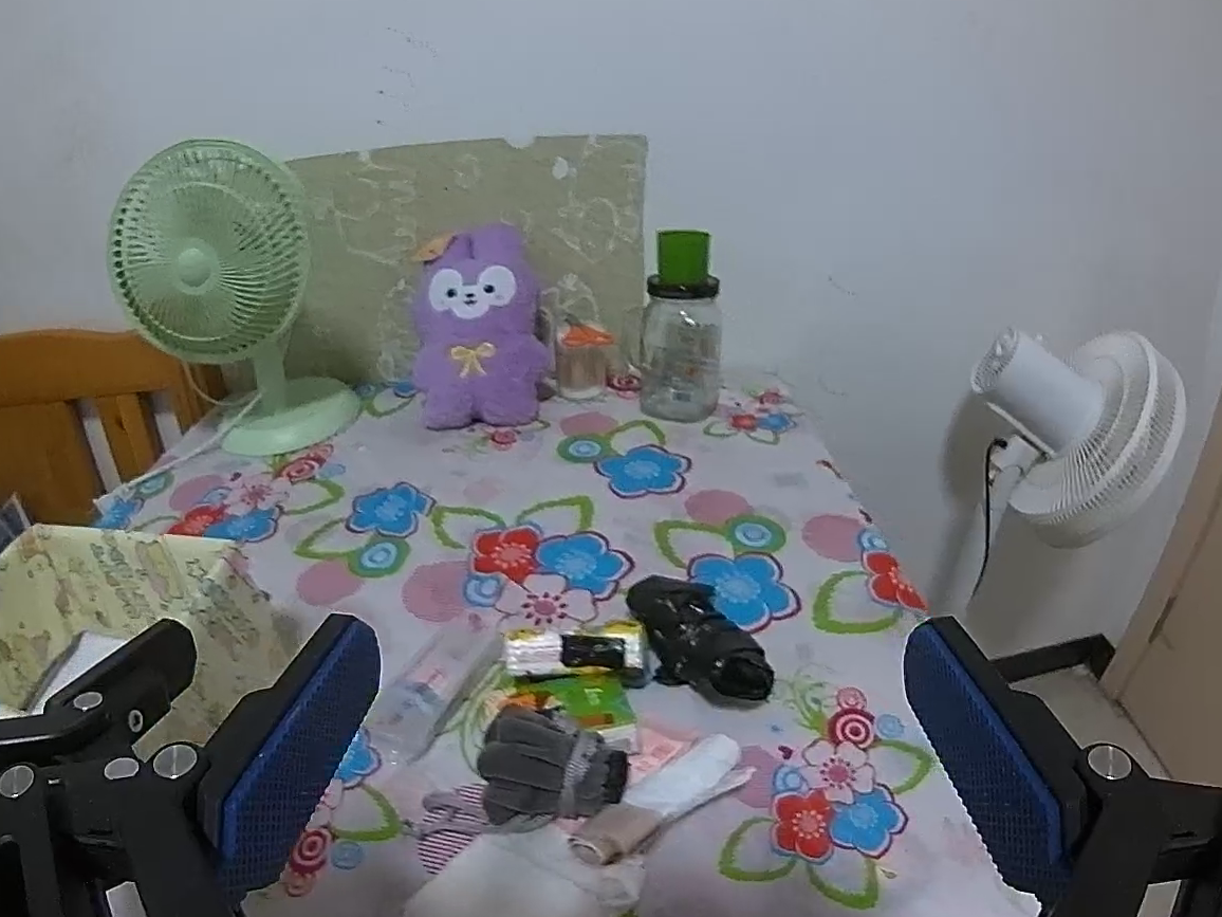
Q: To stop the green fan from being pushed sideways into the purple plush toy, which side of the green fan should a stopper go on, left or right, as the camera sees it?
A: Right.
Q: To help someone find the purple plush toy, should I tell them to look right of the green fan in the image?
A: Yes.
